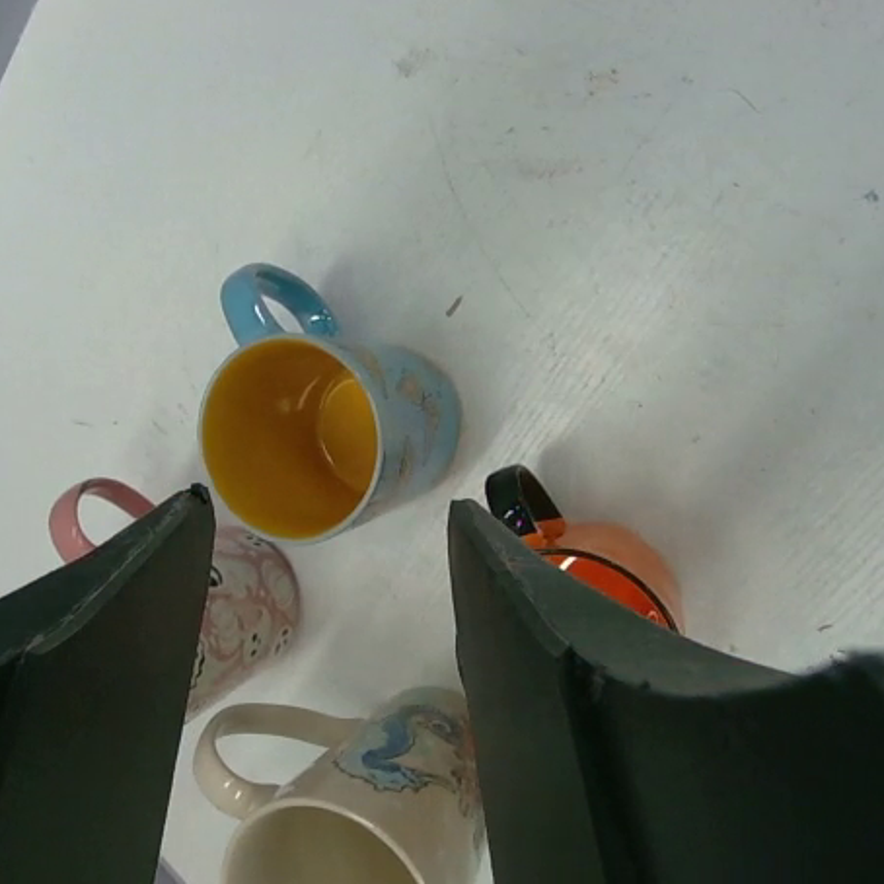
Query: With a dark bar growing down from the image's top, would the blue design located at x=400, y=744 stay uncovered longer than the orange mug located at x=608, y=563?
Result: yes
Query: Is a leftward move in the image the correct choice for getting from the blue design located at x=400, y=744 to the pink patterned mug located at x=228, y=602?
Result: yes
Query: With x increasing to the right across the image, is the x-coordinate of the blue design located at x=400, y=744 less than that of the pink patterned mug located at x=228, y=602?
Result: no
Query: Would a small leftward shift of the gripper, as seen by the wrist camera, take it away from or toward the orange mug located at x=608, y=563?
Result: away from
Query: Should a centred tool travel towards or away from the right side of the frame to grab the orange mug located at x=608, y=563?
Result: towards
